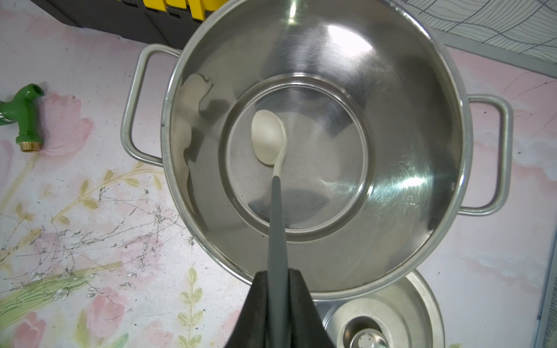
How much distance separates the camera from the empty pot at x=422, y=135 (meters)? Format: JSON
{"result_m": 0.211}
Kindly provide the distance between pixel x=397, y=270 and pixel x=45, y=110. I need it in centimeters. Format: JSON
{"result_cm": 56.7}
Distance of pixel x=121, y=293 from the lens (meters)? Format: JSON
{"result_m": 0.321}
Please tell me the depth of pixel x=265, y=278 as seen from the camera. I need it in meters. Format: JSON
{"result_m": 0.087}
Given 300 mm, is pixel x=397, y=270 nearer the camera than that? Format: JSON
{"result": true}
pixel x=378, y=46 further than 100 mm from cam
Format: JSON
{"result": true}
